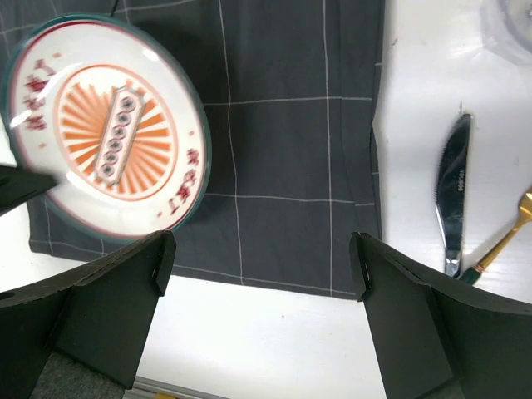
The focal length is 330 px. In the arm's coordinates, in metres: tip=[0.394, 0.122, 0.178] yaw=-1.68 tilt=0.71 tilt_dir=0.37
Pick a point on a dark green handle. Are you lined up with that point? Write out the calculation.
Dark green handle: at (470, 273)
Spot straight below the gripper: (332, 177)
Error right in the picture: about 0.116 m
Error up in the picture: about -0.071 m
Picture right, in the arm's axes = (cos(yaw), sin(yaw)) = (cos(-1.68), sin(-1.68)) = (-0.109, -0.994)
Picture up, in the arm's axes = (-sin(yaw), cos(yaw)) = (0.994, -0.109)
Move = error right * picture right + error up * picture up = 0.116 * (-0.109, -0.994) + (-0.071) * (0.994, -0.109) = (-0.083, -0.108) m
Target = tip + move = (0.394, 0.122) + (-0.083, -0.108) = (0.311, 0.014) m
Length of the move = sqrt((-0.083)^2 + (-0.108)^2) = 0.136 m
Lined up (within 0.02 m)? 0.136 >= 0.02, so no
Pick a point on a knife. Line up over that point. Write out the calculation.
Knife: at (453, 164)
Spot straight below the gripper: (332, 177)
Error right in the picture: about 0.095 m
Error up in the picture: about 0.017 m
Picture right, in the arm's axes = (cos(yaw), sin(yaw)) = (cos(-1.68), sin(-1.68)) = (-0.109, -0.994)
Picture up, in the arm's axes = (-sin(yaw), cos(yaw)) = (0.994, -0.109)
Move = error right * picture right + error up * picture up = 0.095 * (-0.109, -0.994) + 0.017 * (0.994, -0.109) = (0.007, -0.096) m
Target = tip + move = (0.394, 0.122) + (0.007, -0.096) = (0.401, 0.026) m
Length of the move = sqrt(0.007^2 + (-0.096)^2) = 0.096 m
Lined up already (within 0.02 m)? 0.096 >= 0.02, so no
